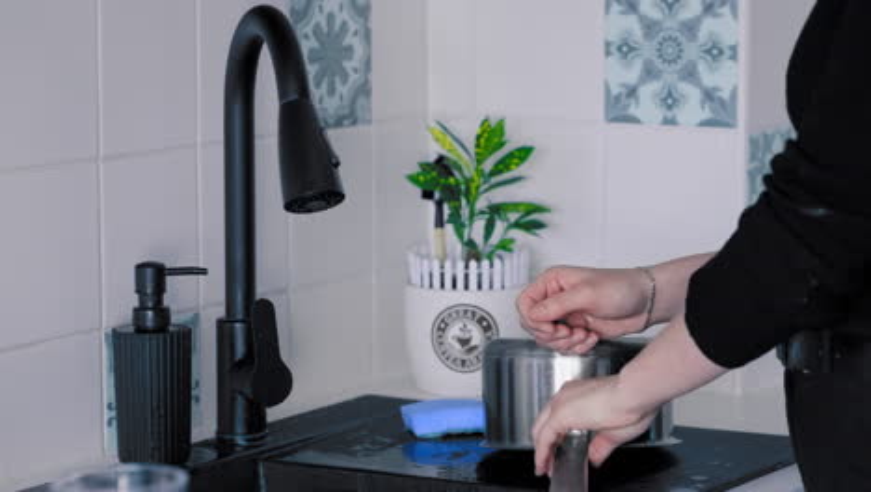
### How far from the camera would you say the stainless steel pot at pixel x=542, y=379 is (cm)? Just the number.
247.2

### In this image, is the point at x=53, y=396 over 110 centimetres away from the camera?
yes

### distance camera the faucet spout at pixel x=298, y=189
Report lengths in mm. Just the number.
2327

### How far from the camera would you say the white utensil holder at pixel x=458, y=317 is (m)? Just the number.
2.764

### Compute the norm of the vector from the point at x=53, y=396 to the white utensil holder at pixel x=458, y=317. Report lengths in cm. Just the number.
50.4

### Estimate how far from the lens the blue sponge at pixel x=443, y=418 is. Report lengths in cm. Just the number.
255.0

